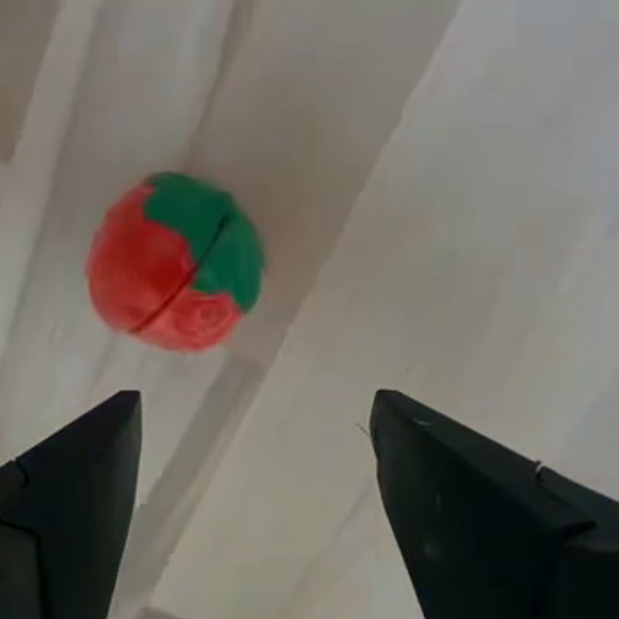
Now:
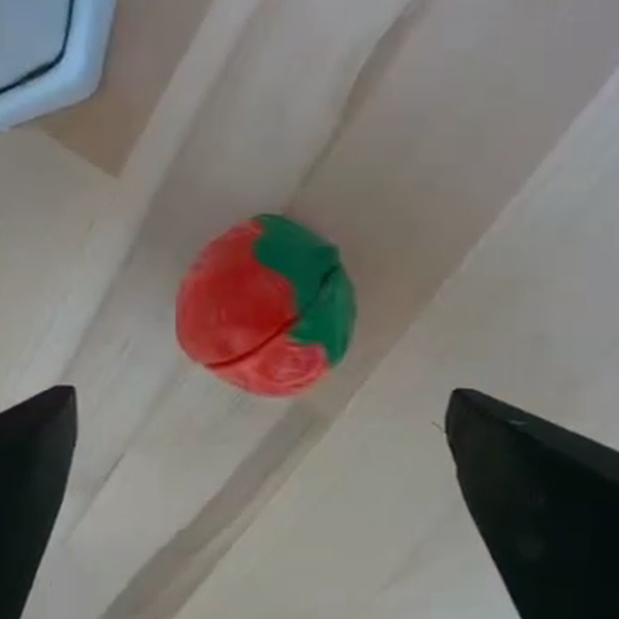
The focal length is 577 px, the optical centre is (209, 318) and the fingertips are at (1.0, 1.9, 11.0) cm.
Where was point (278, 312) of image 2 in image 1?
[177, 265]
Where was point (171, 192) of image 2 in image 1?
[68, 168]
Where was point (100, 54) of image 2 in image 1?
out of view
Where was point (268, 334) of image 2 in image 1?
[173, 289]
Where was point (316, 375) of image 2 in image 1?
[231, 321]
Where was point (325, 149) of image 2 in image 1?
[209, 100]
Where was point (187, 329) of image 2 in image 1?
[98, 299]
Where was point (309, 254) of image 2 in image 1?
[201, 204]
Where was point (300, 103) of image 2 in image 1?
[176, 62]
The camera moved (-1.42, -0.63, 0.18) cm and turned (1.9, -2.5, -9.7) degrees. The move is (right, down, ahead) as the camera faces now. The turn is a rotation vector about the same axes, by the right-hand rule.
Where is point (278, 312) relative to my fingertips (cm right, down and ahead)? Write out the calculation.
Match in image 1: (177, 265)
Lens distortion: small
With the camera's turn undone = (177, 265) rotated by (-1.9, 2.5, 9.7) degrees = (210, 282)
Disparity in x = 210 - 278 = -68 px
Pixels from centre = 210 - 209 = 1 px
Depth = (focal length * move right - pixels from centre * move ahead) / disparity = (577 * (-1.42) - 1 * 0.18) / (-68) = (-819.34 - 0.18) / (-68) = -819.52 / (-68) = 12.1 cm
Right of the camera = (x - centre x) * depth / focal length = (278 - 209) * 12.1 / 577 = 1.4 cm
Down from the camera = (y - centre y) * depth / focal length = (312 - 318) * 12.1 / 577 = -0.1 cm
From the fingertips = (right, down, depth) - fingertips = (1.4, -0.1, 12.1) - (1.0, 1.9, 11.0) = (0.4, -2.0, 1.1) cm
Between the fingers? no
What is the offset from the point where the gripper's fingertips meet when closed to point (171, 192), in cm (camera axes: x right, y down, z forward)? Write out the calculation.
Match in image 1: (68, 168)
Lens distortion: small
With the camera's turn undone = (68, 168) rotated by (-1.9, 2.5, 9.7) degrees = (120, 170)
Disparity in x = 120 - 171 = -51 px
Pixels from centre = 120 - 209 = -89 px
Depth = (focal length * move right - pixels from centre * move ahead) / disparity = (577 * (-1.42) - (-89) * 0.18) / (-51) = (-819.34 - (-16.02)) / (-51) = -803.32 / (-51) = 15.8 cm
Right of the camera = (x - centre x) * depth / focal length = (171 - 209) * 15.8 / 577 = -1.0 cm
Down from the camera = (y - centre y) * depth / focal length = (192 - 318) * 15.8 / 577 = -3.5 cm
From the fingertips = (right, down, depth) - fingertips = (-1.0, -3.5, 15.8) - (1.0, 1.9, 11.0) = (-2.0, -5.4, 4.8) cm
Between the fingers? no
